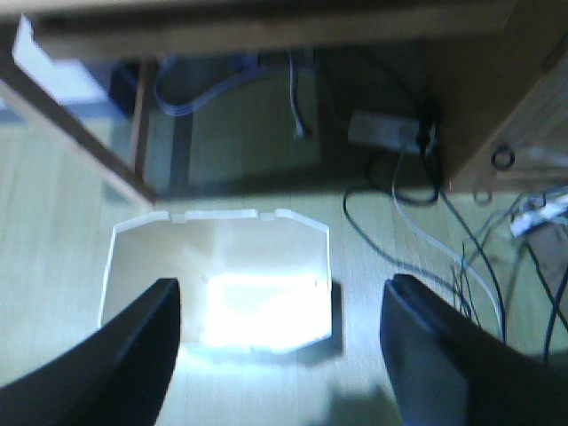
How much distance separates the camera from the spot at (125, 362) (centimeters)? It's about 7.7 cm away.
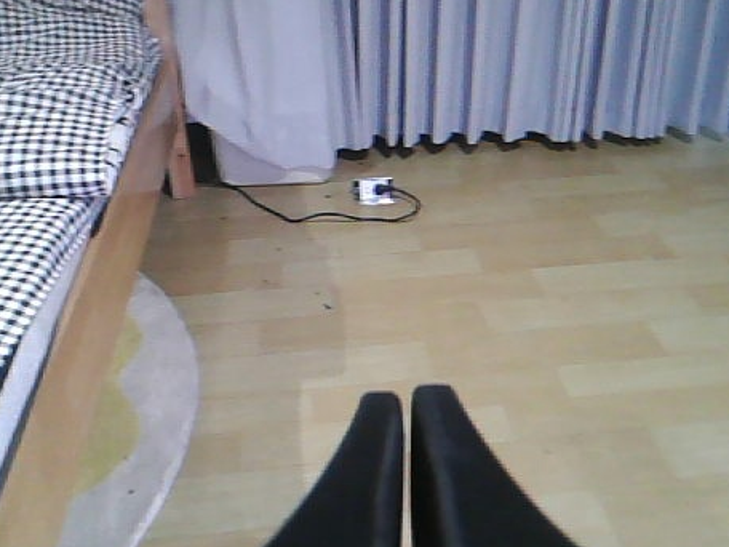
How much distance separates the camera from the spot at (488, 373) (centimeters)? It's about 158.3 cm away.
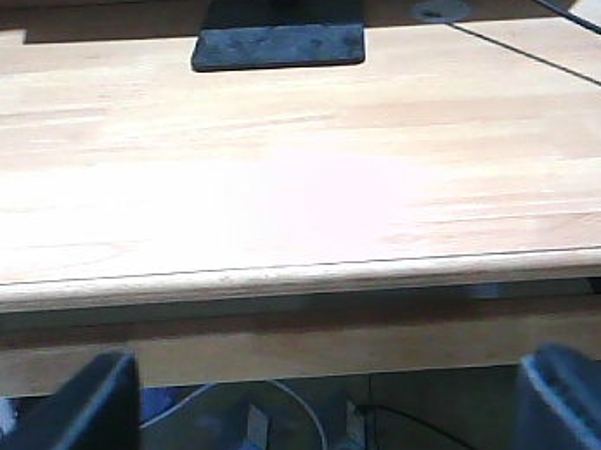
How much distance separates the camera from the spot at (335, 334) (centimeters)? It's about 63.0 cm away.
